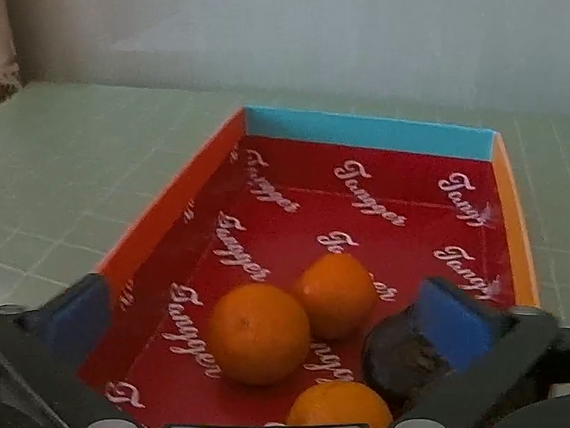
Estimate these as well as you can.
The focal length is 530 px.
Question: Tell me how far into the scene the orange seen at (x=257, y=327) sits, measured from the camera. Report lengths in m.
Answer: Somewhere near 0.200 meters.

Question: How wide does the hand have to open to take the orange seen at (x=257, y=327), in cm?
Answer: Around 4.2 centimeters across.

